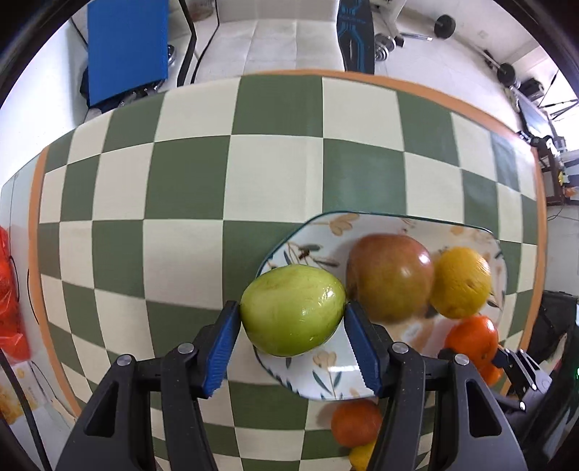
If a tape measure were stretched from the smaller yellow citrus at (461,288) to the green fruit at (292,308), which way would it unroll in the image, left or right? Return JSON. Answer: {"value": "left"}
To guard the green fruit at (292,308) against a sideways collision with the smaller yellow citrus at (461,288), on which side of the green fruit at (292,308) should a bumper go, right or left? Return JSON. Answer: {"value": "right"}
